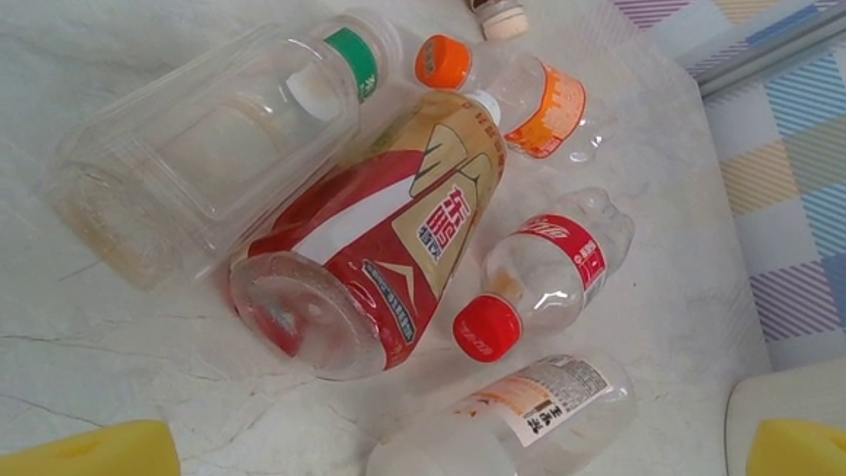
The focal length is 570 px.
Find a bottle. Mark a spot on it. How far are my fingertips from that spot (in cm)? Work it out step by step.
Where the fingertips would meet: at (462, 451), depth: about 9.3 cm
Bottle: at (545, 272), depth: about 29.9 cm
Forward = object depth - fingertip depth = 29.9 - 9.3 = 20.6 cm
Right of the fingertips: about 4.5 cm
Down from the fingertips: about -1.5 cm
Distance = sqrt(forward^2 + right^2 + down^2) = sqrt(20.6^2 + 4.5^2 + (-1.5)^2) = 21.1 cm
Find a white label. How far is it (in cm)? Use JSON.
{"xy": [535, 399], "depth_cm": 26.2}
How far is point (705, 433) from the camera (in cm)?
49.0
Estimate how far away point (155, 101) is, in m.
0.177
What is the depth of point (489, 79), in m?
0.337
